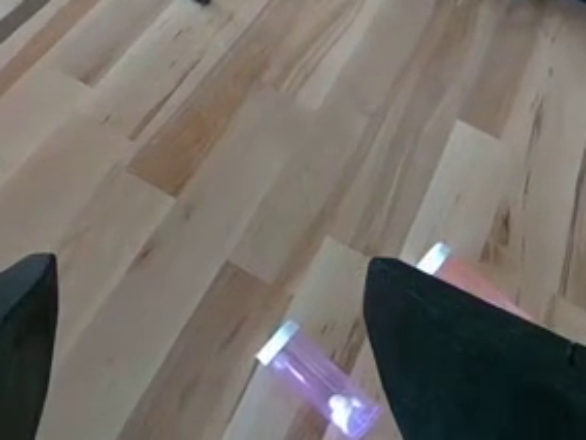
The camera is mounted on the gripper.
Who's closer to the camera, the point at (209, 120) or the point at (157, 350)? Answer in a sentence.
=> In the depth comparison of the point at (209, 120) and the point at (157, 350), the closer one is the point at (157, 350).
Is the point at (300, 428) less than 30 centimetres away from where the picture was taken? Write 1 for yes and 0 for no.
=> 0
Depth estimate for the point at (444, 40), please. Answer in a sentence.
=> The camera sees the point at (444, 40) at a depth of 54.7 centimetres.
